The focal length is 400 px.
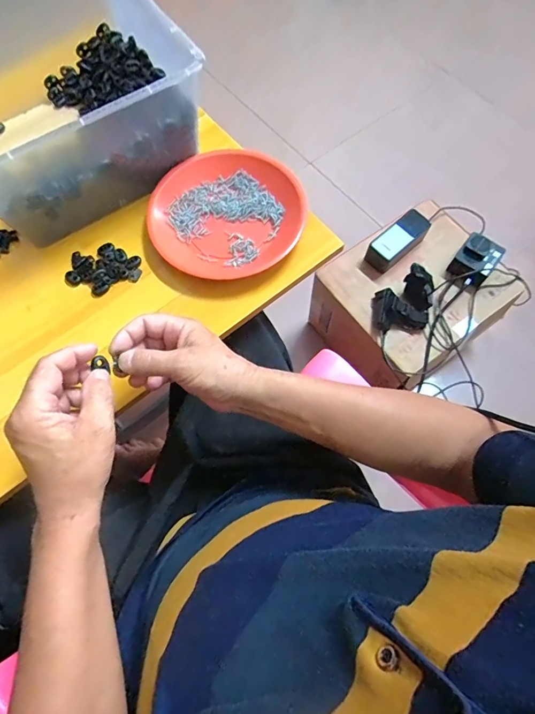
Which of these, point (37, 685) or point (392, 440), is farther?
point (392, 440)

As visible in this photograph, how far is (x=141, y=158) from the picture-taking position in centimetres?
49.3

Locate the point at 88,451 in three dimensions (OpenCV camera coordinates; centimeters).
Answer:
(-13.4, 7.1, 30.2)

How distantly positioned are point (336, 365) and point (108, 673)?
0.341 metres

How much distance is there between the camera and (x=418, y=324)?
74.7 centimetres

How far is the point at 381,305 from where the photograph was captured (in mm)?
745

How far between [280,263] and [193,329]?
0.577ft

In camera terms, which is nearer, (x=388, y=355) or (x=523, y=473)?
(x=523, y=473)

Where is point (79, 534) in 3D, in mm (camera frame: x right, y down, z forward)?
(-138, 130, 295)

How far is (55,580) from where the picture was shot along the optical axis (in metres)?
0.283

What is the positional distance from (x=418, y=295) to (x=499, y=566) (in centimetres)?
60.4

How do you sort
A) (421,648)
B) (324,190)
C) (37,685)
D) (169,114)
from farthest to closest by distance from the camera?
(324,190) > (169,114) > (37,685) > (421,648)

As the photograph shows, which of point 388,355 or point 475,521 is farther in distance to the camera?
point 388,355

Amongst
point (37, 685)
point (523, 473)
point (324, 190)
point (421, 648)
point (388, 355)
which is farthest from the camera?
point (324, 190)

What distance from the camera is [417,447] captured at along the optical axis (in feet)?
1.202

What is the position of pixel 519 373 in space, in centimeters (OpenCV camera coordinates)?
(63.6, 4.2, 101.4)

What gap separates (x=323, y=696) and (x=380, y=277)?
697 millimetres

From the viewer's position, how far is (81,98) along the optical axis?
1.962ft

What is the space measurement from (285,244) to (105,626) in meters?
0.424

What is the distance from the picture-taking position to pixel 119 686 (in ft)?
1.022

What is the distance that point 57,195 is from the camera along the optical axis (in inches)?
18.42

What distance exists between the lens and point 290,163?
1.245m
